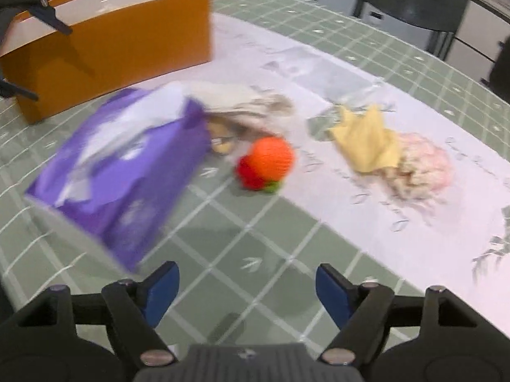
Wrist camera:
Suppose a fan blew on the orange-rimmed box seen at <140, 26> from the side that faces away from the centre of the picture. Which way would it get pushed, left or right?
right

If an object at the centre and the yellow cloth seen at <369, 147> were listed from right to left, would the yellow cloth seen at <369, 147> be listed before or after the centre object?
before

